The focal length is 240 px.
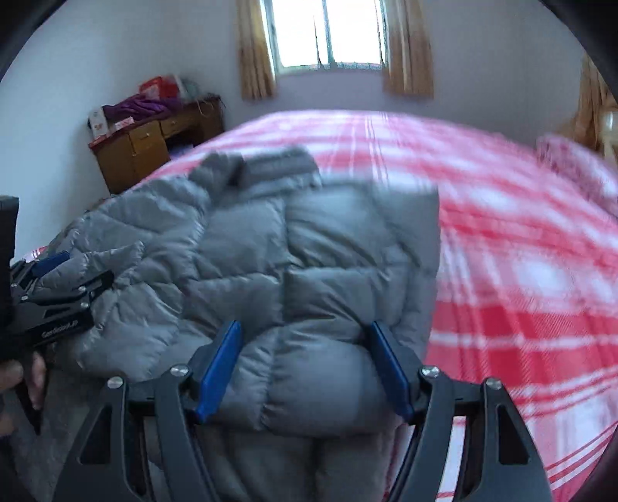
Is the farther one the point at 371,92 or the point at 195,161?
the point at 371,92

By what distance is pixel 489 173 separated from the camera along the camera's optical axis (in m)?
0.358

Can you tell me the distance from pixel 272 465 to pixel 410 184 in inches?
13.70

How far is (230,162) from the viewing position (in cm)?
31.1

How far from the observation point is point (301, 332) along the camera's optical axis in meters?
0.112

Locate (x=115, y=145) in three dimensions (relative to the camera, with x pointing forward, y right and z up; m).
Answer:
(1.090, -1.275, 0.807)

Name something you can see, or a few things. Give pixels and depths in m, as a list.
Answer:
- jacket (309, 251): 0.140 m

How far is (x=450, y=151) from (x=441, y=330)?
53.8cm

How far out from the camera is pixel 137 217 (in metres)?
0.246

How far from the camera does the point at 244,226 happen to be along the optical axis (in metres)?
0.168

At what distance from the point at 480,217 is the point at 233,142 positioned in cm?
65.9

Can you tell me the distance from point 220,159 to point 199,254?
0.232 meters

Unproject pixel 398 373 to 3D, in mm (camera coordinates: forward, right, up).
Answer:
(73, 34, -39)

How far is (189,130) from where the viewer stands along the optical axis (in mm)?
1679

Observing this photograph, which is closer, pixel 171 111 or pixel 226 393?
pixel 226 393

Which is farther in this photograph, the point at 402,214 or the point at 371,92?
the point at 371,92

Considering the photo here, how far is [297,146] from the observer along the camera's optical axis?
32.4cm

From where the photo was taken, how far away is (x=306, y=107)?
5.606 feet
